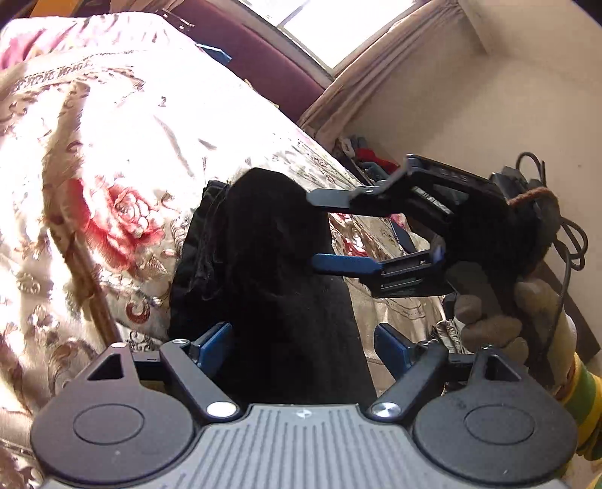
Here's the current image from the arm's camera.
> Based on this photo, what's the distance between the curtain at column 376, row 67 and the floral bedspread at column 93, row 158?
[1] 153.5 centimetres
[2] 236.2 centimetres
[3] 99.8 centimetres
[2] 236.2 centimetres
> Who is nearer to the camera, the spot at pixel column 371, row 26 or the spot at pixel column 162, row 124?
[1] the spot at pixel column 162, row 124
[2] the spot at pixel column 371, row 26
[1] the spot at pixel column 162, row 124
> Which one is more distant from the lens: the floral bedspread at column 93, row 158 or the curtain at column 376, row 67?
[1] the floral bedspread
[2] the curtain
[2] the curtain
